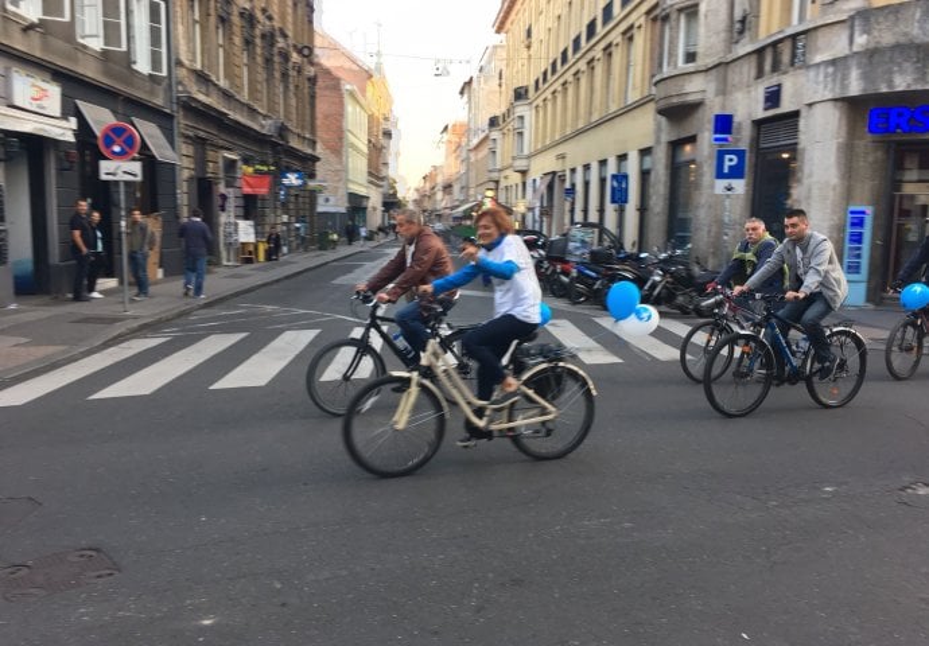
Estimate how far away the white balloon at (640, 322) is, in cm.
646.1
